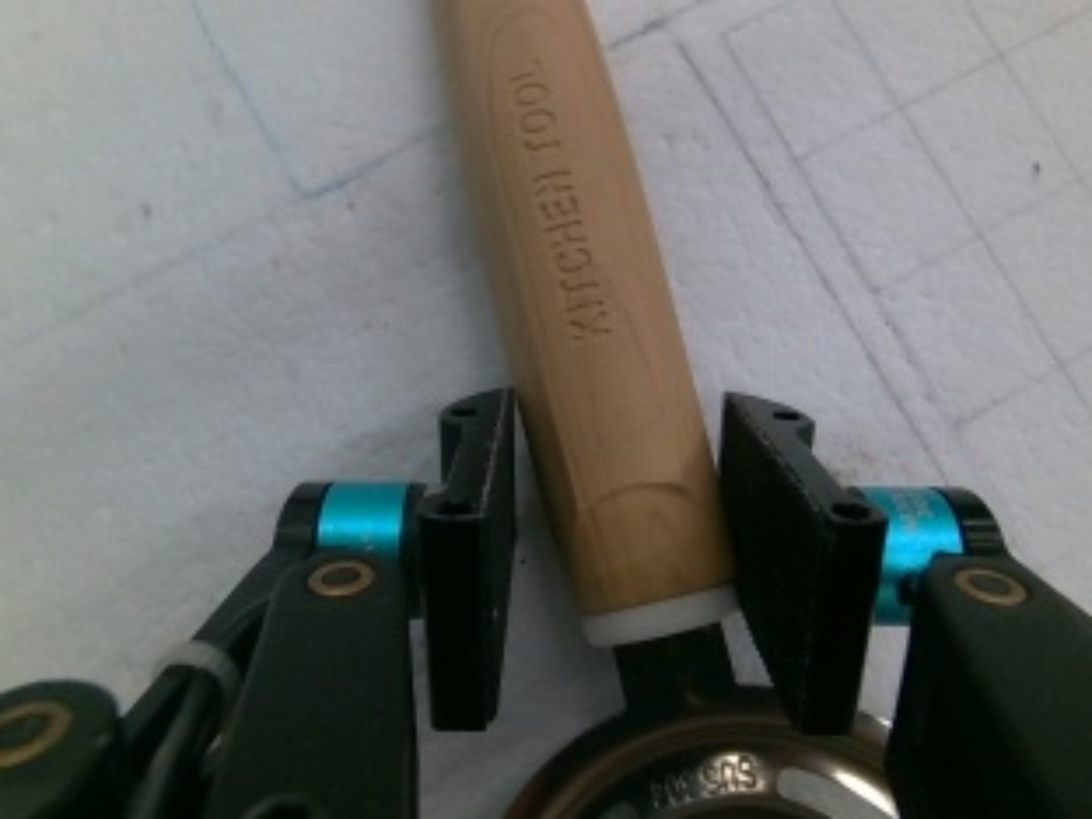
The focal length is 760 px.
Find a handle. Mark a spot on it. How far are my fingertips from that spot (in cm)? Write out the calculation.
Where the fingertips would meet: pixel (611, 470), depth ~ 11.4 cm
Handle: pixel (586, 306), depth ~ 8.3 cm
Ahead = object depth - fingertip depth = 8.3 - 11.4 = -3.1 cm
Right of the fingertips ~ -0.5 cm
Down from the fingertips ~ -2.0 cm
Distance = sqrt(ahead**2 + right**2 + down**2) = sqrt((-3.1)**2 + (-0.5)**2 + (-2.0)**2) = 3.7 cm
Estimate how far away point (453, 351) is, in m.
0.111
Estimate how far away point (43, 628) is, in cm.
10.4
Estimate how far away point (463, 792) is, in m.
0.104
